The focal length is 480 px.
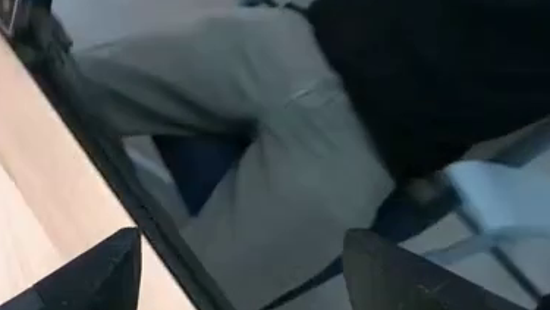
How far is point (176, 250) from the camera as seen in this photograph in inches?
12.09

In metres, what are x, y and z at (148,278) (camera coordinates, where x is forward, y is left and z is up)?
(0.286, 0.079, -0.077)

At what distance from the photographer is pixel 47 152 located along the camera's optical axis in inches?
11.82

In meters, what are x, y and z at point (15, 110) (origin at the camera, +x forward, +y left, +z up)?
(0.305, 0.178, 0.031)

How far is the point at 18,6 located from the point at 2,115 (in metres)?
0.075

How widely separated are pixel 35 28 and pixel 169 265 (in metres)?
0.186

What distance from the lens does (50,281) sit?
7.1cm

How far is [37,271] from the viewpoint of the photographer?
254 millimetres

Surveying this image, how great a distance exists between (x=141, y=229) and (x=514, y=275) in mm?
1600

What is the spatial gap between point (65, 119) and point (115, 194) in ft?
0.222

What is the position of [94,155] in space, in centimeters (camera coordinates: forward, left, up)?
(31.7, 12.5, 0.0)

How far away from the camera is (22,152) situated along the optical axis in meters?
0.291

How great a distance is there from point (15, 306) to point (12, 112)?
0.285m

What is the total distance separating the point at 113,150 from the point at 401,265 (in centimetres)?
27.4

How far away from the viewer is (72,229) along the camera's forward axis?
0.914 feet

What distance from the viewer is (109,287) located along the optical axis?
0.247ft

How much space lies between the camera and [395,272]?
0.087 metres

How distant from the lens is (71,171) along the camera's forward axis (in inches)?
11.87
